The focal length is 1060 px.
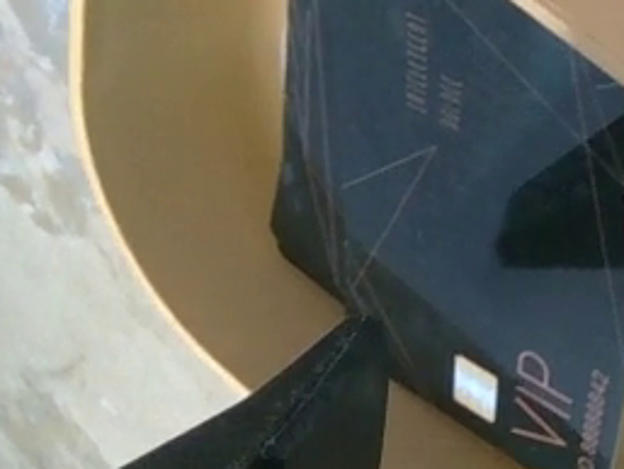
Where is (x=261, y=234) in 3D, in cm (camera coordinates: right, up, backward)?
(-0.8, 0.0, -19.5)

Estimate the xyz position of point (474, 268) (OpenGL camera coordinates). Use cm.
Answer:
(2.5, -0.5, -15.9)

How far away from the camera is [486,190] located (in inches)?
5.86

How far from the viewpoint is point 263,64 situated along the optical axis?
0.610 ft

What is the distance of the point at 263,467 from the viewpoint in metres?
0.10

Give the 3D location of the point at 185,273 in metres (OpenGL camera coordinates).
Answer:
(-0.020, -0.007, -0.190)

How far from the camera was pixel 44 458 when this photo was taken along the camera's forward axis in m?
0.43

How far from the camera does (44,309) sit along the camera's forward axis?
356mm

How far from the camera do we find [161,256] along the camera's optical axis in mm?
188

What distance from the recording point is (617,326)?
0.475ft

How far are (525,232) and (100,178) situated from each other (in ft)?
0.24

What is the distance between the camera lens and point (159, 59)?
17.5 centimetres

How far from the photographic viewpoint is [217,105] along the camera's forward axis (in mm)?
186
